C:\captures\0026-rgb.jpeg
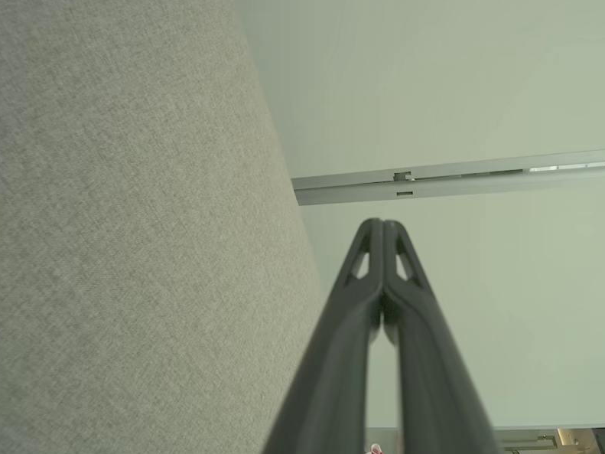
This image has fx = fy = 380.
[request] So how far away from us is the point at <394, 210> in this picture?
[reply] Around 787 millimeters.
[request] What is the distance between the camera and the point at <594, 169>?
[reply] Around 635 millimeters.
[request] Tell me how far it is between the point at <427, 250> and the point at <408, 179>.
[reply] Around 189 millimeters.
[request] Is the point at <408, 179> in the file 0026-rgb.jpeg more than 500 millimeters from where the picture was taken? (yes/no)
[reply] Yes.
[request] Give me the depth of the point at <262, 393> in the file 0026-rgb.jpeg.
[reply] Around 296 millimeters.
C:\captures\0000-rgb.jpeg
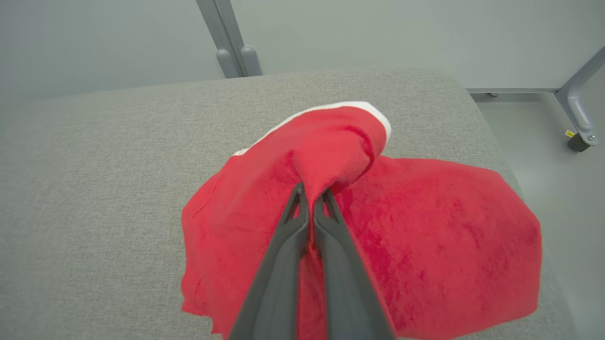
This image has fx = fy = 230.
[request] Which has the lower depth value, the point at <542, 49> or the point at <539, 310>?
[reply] The point at <539, 310>.
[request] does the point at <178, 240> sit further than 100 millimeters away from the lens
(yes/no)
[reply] Yes.
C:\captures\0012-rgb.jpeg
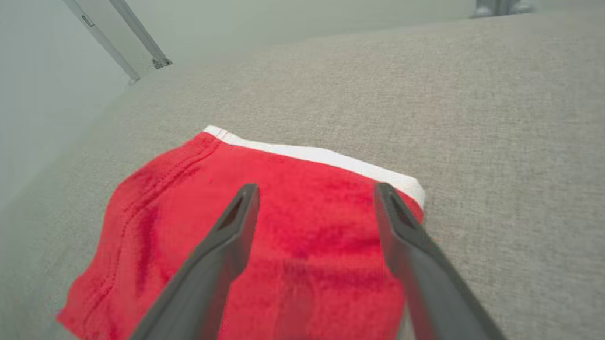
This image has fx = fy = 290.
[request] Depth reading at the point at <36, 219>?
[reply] Around 333 millimeters.
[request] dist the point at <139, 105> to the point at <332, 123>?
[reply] Around 336 millimeters.
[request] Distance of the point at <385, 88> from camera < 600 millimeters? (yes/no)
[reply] Yes.
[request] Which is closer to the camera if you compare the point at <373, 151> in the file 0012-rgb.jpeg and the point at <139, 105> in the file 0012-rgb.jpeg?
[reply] The point at <373, 151> in the file 0012-rgb.jpeg.
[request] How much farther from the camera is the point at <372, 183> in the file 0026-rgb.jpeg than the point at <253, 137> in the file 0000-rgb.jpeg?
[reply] 498 millimeters.
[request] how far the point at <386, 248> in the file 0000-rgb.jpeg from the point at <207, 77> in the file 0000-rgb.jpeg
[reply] Around 649 millimeters.
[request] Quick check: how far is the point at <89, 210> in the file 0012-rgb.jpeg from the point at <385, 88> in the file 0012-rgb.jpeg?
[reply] Around 313 millimeters.
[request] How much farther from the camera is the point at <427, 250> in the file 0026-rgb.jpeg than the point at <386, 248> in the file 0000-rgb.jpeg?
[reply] 648 millimeters.
